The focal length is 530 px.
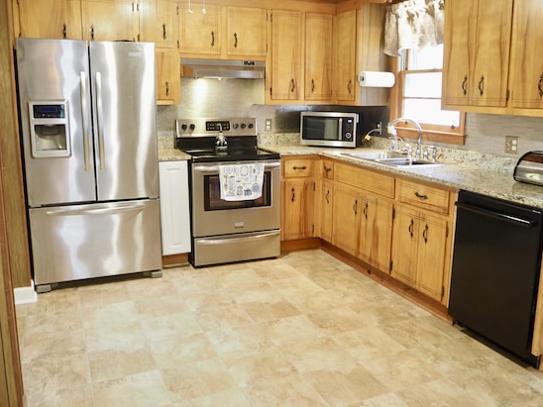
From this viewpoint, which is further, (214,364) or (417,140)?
(417,140)

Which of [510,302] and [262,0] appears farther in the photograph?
[262,0]

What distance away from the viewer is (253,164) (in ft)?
14.4

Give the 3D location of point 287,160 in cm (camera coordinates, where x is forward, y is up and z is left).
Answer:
(462, 37, -14)

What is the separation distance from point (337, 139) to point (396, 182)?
1.34 m

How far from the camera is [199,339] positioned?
3173mm

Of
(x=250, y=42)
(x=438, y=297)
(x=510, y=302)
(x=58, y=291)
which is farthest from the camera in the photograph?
(x=250, y=42)

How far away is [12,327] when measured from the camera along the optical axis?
2.27 metres

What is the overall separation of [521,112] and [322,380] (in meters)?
1.92

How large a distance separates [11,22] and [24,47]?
0.17 metres

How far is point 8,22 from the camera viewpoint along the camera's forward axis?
3.45 m

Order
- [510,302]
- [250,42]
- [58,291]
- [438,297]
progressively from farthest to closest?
[250,42] > [58,291] > [438,297] > [510,302]

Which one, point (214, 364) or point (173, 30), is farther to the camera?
point (173, 30)

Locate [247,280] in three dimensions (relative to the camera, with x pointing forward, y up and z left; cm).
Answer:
(414, -60, 19)

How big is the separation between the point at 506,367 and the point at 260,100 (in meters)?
3.19

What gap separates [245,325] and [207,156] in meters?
1.52

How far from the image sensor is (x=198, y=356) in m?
2.97

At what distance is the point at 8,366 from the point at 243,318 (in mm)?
1494

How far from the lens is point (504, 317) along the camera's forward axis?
9.37ft

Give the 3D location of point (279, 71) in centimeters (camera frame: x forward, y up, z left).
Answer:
(482, 121, -8)

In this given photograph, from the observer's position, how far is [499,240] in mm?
2834

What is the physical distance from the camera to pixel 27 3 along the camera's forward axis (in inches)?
157

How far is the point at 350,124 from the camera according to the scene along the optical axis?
4822 mm
